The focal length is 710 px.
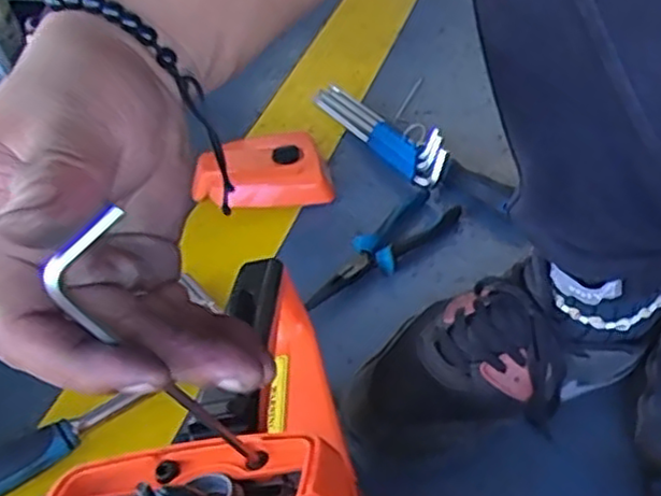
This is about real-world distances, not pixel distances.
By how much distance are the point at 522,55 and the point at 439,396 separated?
0.863 feet

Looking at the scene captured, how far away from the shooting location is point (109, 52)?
0.254 m

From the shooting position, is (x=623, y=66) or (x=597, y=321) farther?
(x=597, y=321)

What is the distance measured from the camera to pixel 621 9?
9.01 inches

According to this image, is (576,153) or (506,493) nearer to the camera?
(576,153)

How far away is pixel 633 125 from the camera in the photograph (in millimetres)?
270

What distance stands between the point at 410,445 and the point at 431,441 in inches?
0.58

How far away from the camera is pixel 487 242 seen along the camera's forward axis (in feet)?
2.151

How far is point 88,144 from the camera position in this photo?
0.727ft

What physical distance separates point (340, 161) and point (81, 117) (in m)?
0.546

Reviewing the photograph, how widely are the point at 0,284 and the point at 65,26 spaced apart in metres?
0.101

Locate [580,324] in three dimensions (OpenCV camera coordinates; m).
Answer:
(0.165, 0.050, 0.448)

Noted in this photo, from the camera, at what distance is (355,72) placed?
0.883 m

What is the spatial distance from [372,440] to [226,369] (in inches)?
10.72

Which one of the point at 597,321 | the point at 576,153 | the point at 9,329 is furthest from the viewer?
the point at 597,321

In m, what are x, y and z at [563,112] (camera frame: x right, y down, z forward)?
(0.098, -0.057, 0.291)

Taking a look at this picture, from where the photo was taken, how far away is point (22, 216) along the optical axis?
0.185 metres

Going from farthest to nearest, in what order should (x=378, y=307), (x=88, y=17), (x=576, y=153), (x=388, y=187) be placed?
(x=388, y=187), (x=378, y=307), (x=576, y=153), (x=88, y=17)

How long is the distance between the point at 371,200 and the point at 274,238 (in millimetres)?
100

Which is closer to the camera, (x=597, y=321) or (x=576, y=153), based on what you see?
(x=576, y=153)

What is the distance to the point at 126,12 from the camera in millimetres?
276

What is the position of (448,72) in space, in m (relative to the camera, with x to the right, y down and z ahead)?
(0.146, -0.212, 0.863)

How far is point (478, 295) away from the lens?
502 mm
